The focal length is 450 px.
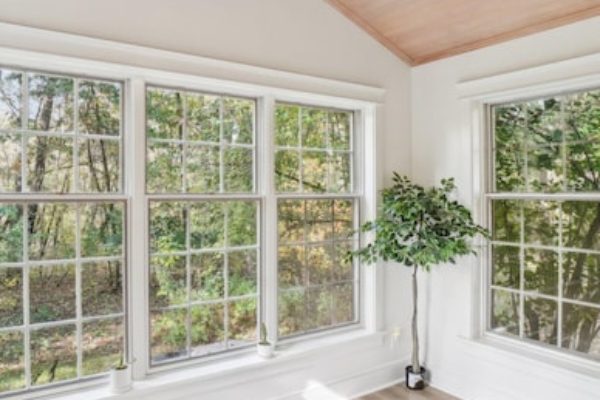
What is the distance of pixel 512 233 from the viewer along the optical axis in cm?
339

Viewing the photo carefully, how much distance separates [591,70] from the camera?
284cm

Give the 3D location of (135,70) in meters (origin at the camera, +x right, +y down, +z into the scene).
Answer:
(-0.94, -0.74, 2.52)

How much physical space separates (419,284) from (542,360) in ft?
3.34

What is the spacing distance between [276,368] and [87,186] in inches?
66.5

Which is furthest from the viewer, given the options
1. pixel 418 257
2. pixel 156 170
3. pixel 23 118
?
pixel 418 257

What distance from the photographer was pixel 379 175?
12.1 feet

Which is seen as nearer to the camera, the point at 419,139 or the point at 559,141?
the point at 559,141

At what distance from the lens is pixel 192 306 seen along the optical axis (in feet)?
9.43

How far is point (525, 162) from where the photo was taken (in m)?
3.32

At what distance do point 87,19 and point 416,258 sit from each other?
2.59m

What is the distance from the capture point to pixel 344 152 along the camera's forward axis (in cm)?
367

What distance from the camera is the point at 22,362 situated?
2.33 metres

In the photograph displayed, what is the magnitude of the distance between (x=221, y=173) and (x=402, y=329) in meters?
2.03

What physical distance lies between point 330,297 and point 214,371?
3.69 ft

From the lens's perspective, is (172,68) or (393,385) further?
(393,385)

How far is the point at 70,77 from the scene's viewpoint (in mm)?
2439

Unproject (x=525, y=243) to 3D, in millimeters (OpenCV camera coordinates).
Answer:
(1595, 307, 3315)

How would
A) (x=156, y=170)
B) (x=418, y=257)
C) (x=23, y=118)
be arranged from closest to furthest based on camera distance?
(x=23, y=118), (x=156, y=170), (x=418, y=257)

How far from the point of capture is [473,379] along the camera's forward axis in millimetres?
3445

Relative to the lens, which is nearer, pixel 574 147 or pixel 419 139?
pixel 574 147

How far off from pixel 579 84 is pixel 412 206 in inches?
50.4

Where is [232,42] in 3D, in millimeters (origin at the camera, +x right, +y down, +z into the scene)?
(-441, -1022, 2907)
